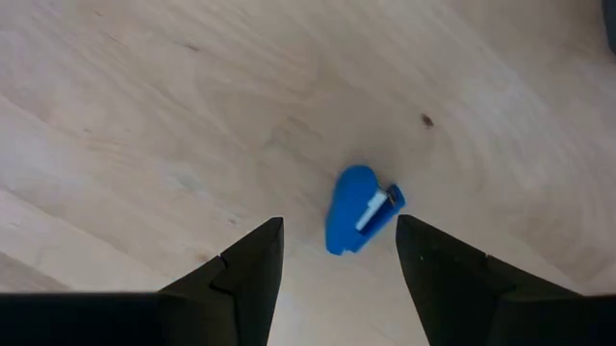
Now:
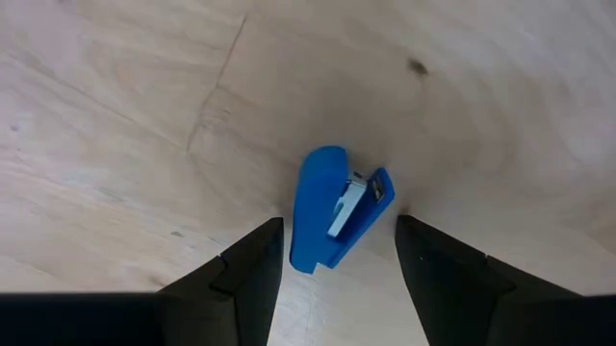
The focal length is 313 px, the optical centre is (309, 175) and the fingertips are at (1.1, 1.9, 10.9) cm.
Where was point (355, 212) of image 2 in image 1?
[377, 213]
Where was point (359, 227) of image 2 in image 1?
[377, 224]
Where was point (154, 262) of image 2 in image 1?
[205, 243]
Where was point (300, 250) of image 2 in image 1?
[333, 238]
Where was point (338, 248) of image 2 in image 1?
[361, 238]
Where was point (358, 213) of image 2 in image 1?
[378, 215]
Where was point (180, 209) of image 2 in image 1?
[239, 201]
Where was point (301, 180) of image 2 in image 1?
[338, 187]
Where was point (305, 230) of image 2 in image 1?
[338, 223]
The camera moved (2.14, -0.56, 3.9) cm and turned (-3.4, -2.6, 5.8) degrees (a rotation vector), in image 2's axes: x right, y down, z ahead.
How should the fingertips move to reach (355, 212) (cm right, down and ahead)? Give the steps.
In image 1: (377, 213)
Lens distortion: small
With the camera's turn undone = (377, 213) rotated by (3.4, 2.6, -5.8) degrees = (394, 187)
Shift in x = 394 − 355 = 39 px
Pixels from centre = 394 − 309 = 85 px
Depth = (focal length × move right − pixels from centre × move ahead) ÷ shift = (313 × 2.14 − 85 × 3.9) ÷ 39 = (669.82 − 331.5) ÷ 39 = 338.32 ÷ 39 = 8.7 cm
Right of the camera = (x − centre x) × depth ÷ focal length = (355 − 309) × 8.7 ÷ 313 = 1.3 cm
Down from the camera = (y − centre y) × depth ÷ focal length = (212 − 175) × 8.7 ÷ 313 = 1.0 cm
From the fingertips = (right, down, depth) − fingertips = (1.3, 1.0, 8.7) − (1.1, 1.9, 10.9) = (0.2, -0.9, -2.2) cm
Between the fingers? maybe
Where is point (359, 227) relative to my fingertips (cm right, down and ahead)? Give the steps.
In image 1: (377, 224)
Lens distortion: small
With the camera's turn undone = (377, 224) rotated by (3.4, 2.6, -5.8) degrees = (395, 198)
Shift in x = 395 − 359 = 36 px
Pixels from centre = 395 − 309 = 86 px
Depth = (focal length × move right − pixels from centre × move ahead) ÷ shift = (313 × 2.14 − 86 × 3.9) ÷ 36 = (669.82 − 335.4) ÷ 36 = 334.42 ÷ 36 = 9.3 cm
Right of the camera = (x − centre x) × depth ÷ focal length = (359 − 309) × 9.3 ÷ 313 = 1.5 cm
Down from the camera = (y − centre y) × depth ÷ focal length = (227 − 175) × 9.3 ÷ 313 = 1.5 cm
From the fingertips = (right, down, depth) − fingertips = (1.5, 1.5, 9.3) − (1.1, 1.9, 10.9) = (0.4, -0.4, -1.6) cm
Between the fingers? yes
